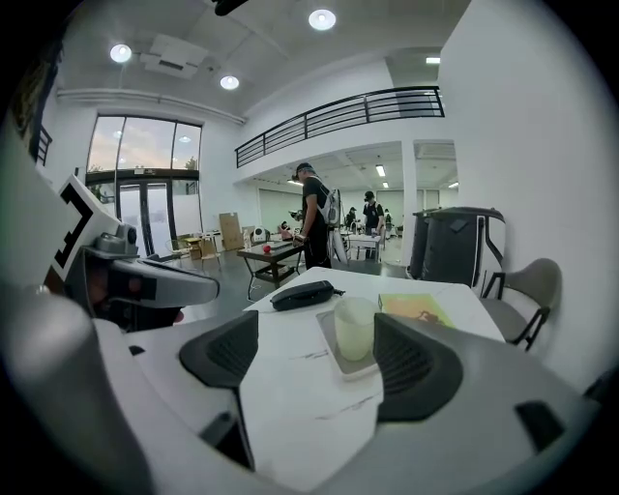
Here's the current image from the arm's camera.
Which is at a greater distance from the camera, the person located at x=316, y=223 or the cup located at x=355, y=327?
The person
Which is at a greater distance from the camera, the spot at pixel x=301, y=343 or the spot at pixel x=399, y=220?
The spot at pixel x=399, y=220
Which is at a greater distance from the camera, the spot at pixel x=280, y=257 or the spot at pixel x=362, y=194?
The spot at pixel x=362, y=194
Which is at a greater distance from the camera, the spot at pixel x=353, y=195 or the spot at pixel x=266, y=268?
The spot at pixel x=353, y=195
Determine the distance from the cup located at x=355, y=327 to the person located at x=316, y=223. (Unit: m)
1.26 m
